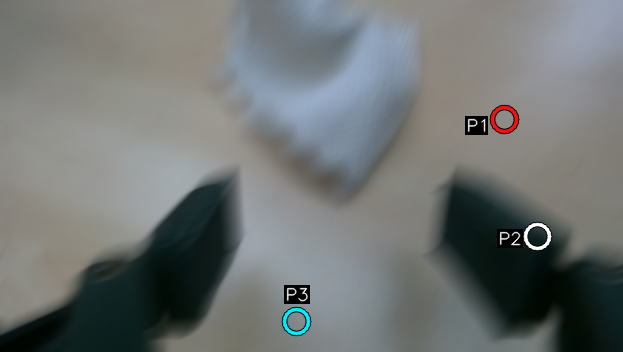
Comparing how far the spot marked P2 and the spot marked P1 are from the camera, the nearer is the spot marked P2.
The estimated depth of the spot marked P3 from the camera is 10.9 centimeters.
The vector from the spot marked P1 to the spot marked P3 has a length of 13.9 centimeters.
